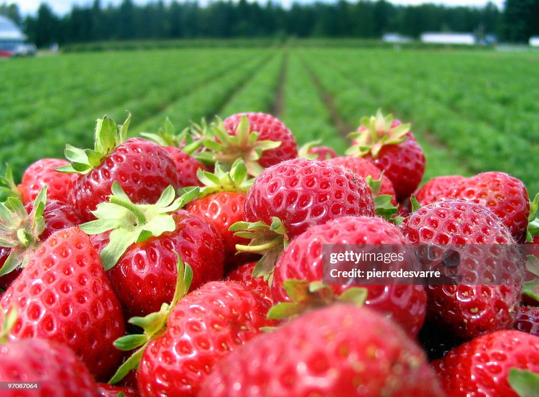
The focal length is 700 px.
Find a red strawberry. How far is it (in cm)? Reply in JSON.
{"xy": [352, 234], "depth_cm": 14.2}
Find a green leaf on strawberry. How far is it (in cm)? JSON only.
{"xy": [151, 324], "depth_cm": 14.8}
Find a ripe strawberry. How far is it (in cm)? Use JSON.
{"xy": [328, 360], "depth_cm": 11.0}
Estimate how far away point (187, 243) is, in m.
0.172
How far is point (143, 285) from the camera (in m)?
0.165
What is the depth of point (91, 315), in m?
0.154
